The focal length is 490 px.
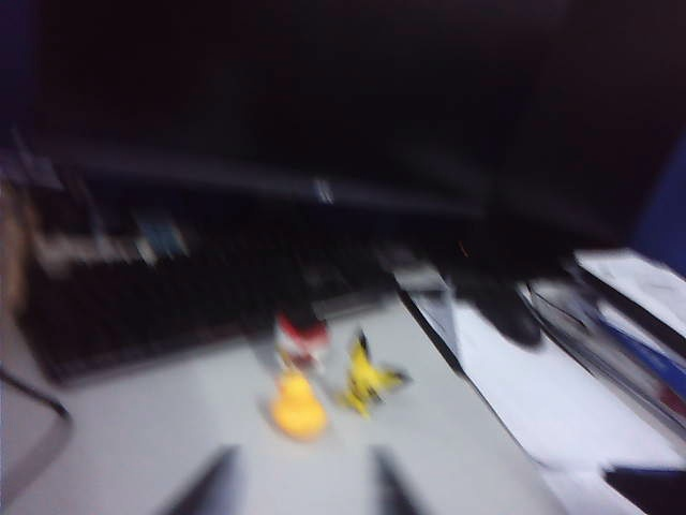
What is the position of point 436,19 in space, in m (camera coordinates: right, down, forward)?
(0.096, -0.271, 0.555)

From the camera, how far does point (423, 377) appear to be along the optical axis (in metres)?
0.561

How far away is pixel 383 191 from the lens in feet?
2.148

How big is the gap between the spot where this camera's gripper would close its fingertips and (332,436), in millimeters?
369

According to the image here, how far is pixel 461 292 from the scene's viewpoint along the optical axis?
0.773 m

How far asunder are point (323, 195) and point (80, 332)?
1.005 ft

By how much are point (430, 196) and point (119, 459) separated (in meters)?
0.503

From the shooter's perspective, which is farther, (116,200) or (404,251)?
(404,251)

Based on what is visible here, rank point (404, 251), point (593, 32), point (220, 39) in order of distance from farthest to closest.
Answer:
point (404, 251) > point (593, 32) > point (220, 39)

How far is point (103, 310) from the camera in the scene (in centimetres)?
44.9

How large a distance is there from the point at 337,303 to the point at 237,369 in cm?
16.5

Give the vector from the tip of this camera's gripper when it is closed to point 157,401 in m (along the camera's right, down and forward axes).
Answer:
(-0.157, 0.084, 0.323)

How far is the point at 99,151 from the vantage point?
461 millimetres

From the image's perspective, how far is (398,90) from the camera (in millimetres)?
581

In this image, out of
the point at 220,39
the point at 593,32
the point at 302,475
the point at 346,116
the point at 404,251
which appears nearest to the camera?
the point at 302,475

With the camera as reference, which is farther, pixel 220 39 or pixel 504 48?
pixel 504 48

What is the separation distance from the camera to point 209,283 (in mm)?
527

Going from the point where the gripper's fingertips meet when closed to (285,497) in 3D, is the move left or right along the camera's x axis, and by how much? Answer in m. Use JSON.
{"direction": "left", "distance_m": 0.042}

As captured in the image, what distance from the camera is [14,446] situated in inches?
13.64

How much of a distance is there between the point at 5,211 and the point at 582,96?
0.739 metres

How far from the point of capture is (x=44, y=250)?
506 millimetres

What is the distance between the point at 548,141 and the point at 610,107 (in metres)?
0.123

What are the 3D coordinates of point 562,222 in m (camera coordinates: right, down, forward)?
(0.371, -0.064, 0.862)

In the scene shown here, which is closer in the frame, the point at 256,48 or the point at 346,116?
the point at 256,48

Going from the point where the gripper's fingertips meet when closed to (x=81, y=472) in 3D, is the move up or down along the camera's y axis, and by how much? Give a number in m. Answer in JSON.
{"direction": "down", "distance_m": 0.114}

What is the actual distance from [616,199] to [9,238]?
931 mm

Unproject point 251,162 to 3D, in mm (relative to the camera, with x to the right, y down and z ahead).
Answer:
(-112, -107, 541)
